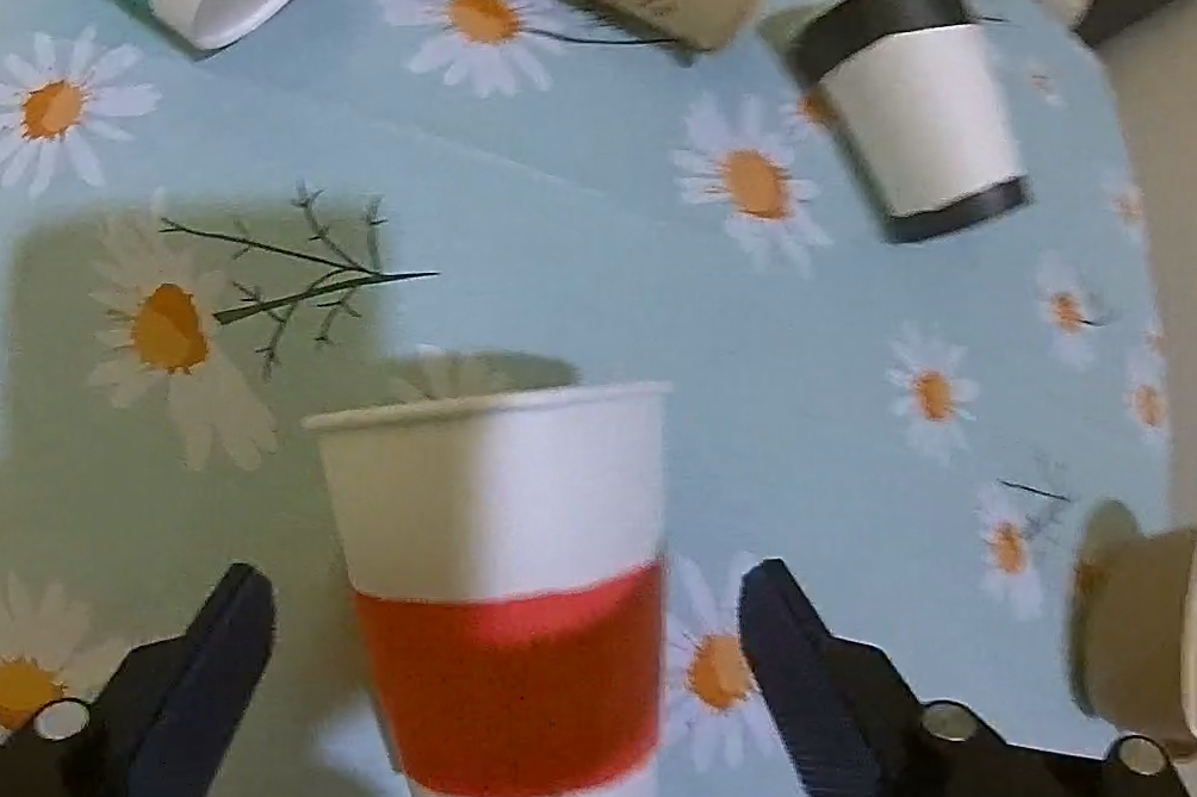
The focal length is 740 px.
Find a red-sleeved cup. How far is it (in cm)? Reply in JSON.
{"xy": [500, 529], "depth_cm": 11.6}
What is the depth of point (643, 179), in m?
0.22
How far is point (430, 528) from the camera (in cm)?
11.8
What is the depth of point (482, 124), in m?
0.20
